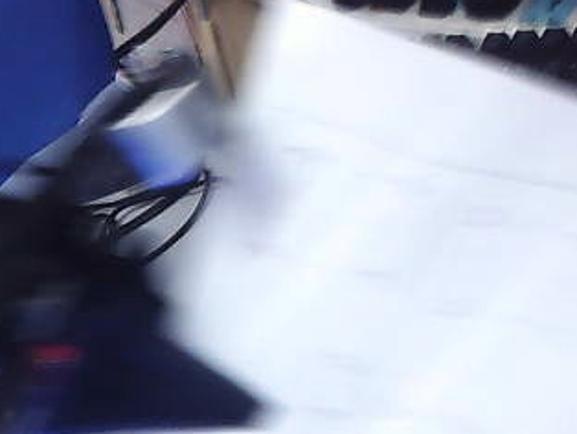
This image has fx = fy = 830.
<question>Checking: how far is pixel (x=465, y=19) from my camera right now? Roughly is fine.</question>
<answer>23 inches</answer>
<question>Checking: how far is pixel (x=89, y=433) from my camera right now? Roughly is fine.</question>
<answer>11 inches</answer>
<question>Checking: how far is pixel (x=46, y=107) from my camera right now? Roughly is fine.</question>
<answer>28 inches</answer>
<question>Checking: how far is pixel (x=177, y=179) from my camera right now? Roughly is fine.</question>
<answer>10 inches</answer>
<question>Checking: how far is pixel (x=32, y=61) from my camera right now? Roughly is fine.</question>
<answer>27 inches</answer>
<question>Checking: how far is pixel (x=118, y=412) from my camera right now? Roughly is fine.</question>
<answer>11 inches</answer>
